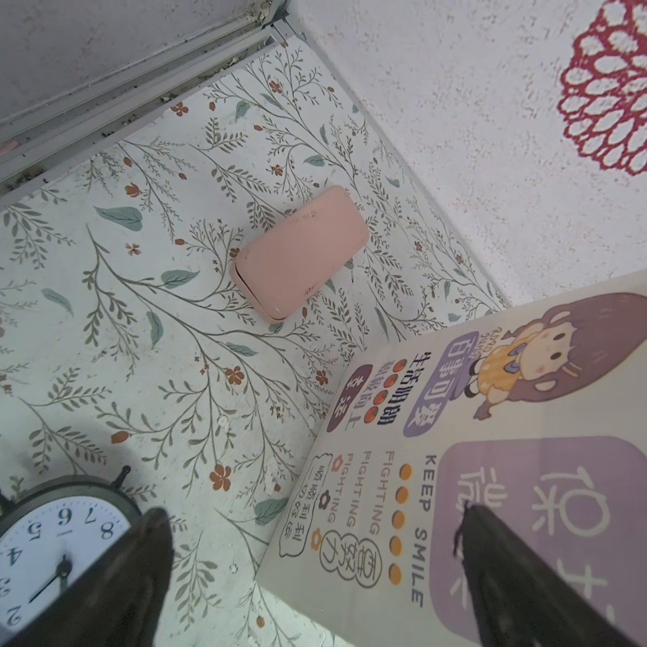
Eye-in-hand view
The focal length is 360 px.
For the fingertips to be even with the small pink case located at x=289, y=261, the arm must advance 26 centimeters.
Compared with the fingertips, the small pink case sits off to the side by 3 centimeters left.
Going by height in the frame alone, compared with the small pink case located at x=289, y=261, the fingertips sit lower.
